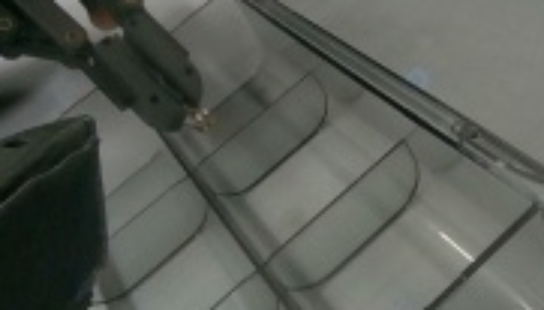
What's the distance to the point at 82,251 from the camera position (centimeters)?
8.8 cm
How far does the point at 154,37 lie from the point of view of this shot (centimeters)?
24.2 cm
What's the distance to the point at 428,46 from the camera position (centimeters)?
26.3 cm
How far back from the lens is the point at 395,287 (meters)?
0.200 m
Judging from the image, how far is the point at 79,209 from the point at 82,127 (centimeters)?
1.1 cm
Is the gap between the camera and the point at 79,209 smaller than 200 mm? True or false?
true
